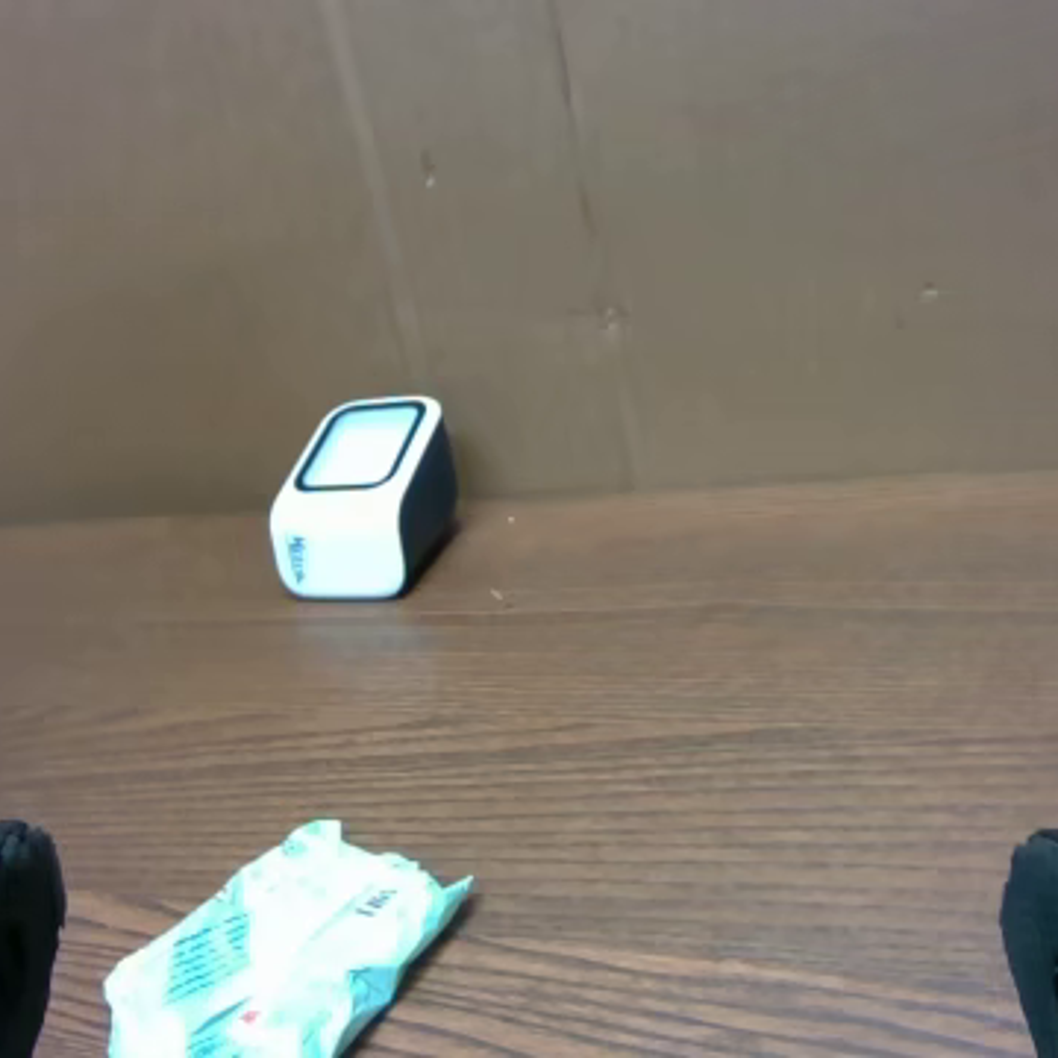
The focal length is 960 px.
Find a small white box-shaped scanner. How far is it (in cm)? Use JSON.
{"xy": [362, 512], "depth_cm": 56.2}
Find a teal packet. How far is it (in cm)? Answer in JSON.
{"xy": [271, 974], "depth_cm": 30.0}
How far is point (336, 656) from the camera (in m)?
0.53
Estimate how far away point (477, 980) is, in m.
0.31
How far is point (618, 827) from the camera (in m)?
0.37
